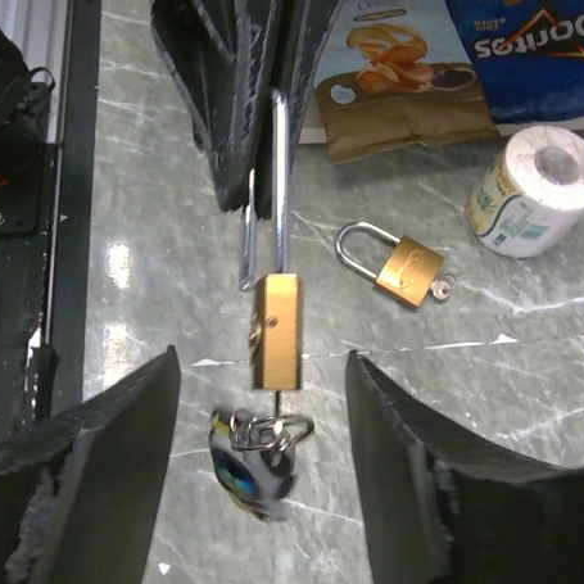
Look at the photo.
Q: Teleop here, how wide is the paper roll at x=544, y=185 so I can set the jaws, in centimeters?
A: Probably around 9.3cm.
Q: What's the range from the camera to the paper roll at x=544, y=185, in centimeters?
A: Maybe 47.0cm.
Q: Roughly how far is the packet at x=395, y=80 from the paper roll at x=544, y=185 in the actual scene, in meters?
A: Roughly 0.200m in a straight line.
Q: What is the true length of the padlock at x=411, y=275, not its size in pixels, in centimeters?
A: Approximately 13.4cm.
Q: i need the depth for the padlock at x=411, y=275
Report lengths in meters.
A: Depth: 0.516m.
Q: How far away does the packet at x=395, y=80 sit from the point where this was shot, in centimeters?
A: The camera is 55.4cm from the packet at x=395, y=80.
